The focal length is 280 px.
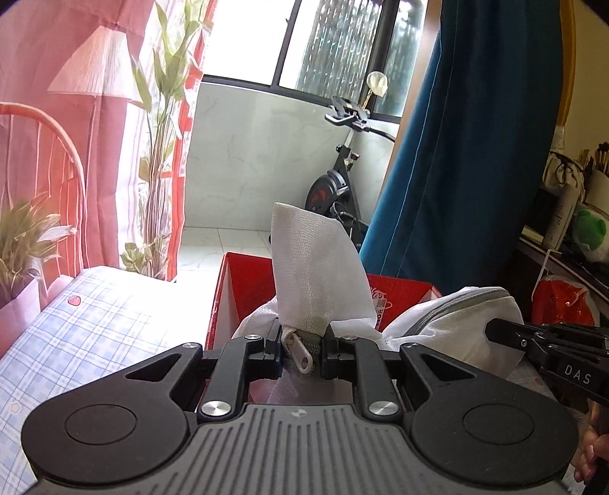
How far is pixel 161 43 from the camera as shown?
435mm

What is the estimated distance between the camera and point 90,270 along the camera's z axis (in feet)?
1.39

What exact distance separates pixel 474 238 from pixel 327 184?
136.1 cm

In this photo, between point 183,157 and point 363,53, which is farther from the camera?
point 363,53

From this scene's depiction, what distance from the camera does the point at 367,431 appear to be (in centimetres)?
5.2

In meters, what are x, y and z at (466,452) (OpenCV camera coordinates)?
(0.033, 0.039, 0.040)

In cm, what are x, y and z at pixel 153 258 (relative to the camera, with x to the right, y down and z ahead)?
(-42.9, 0.2, 75.6)

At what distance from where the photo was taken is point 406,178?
0.45 meters

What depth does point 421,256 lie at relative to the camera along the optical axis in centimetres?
47.8

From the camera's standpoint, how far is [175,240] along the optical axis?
0.90m

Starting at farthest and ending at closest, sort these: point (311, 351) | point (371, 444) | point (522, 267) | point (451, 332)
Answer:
1. point (522, 267)
2. point (451, 332)
3. point (311, 351)
4. point (371, 444)

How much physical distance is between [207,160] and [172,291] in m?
1.52

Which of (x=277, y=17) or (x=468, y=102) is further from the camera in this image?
(x=277, y=17)

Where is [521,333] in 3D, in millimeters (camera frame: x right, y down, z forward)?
(168, 58, 162)

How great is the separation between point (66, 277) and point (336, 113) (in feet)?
5.24

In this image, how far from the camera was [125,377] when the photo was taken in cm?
6.6

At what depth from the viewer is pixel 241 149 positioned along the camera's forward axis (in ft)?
5.87

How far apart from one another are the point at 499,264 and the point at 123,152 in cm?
78.5

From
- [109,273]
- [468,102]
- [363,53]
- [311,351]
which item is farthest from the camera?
[363,53]

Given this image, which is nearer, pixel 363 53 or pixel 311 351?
pixel 311 351

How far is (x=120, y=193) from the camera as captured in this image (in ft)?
1.67

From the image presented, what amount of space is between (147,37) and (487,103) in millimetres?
640

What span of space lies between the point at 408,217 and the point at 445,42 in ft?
1.04
